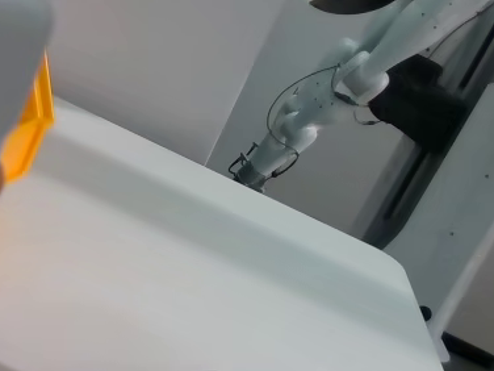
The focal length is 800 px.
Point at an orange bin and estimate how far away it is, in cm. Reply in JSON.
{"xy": [38, 116], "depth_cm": 46.1}
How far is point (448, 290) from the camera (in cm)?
195.5
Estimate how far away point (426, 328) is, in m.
0.599
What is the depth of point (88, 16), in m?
0.788
